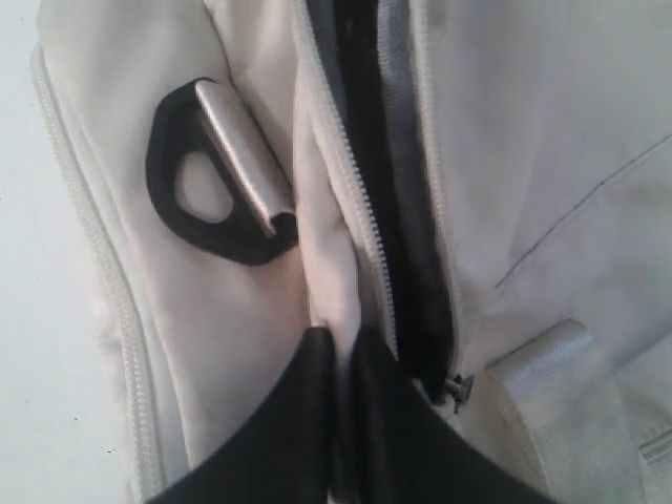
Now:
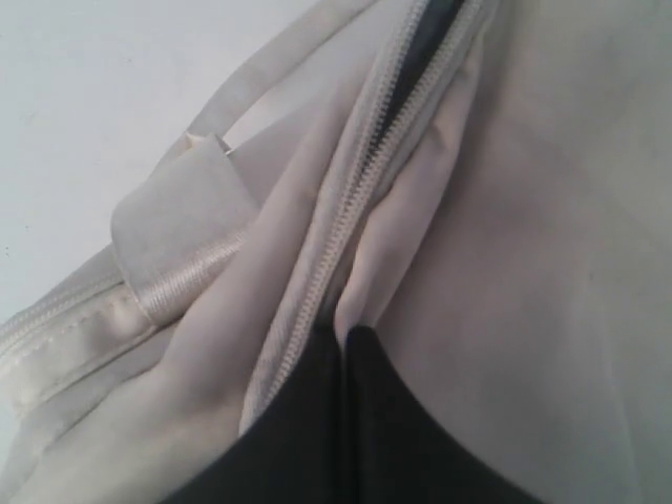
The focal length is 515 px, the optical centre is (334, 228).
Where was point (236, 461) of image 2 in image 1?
on the gripper
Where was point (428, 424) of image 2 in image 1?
on the gripper
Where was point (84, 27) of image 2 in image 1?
out of view
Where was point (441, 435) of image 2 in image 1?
on the gripper
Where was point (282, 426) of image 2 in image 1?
on the gripper
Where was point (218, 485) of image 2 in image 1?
on the gripper
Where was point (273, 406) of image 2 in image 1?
on the gripper
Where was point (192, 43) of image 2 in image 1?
out of view
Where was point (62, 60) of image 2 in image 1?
out of view
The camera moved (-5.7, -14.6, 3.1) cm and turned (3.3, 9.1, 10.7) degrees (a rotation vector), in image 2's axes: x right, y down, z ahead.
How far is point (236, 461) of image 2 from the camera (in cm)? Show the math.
In image 1: it moves with the camera, so can't triangulate
Estimated depth ≈ 6.9 cm
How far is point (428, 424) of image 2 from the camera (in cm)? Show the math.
In image 1: it moves with the camera, so can't triangulate
Estimated depth ≈ 7.8 cm
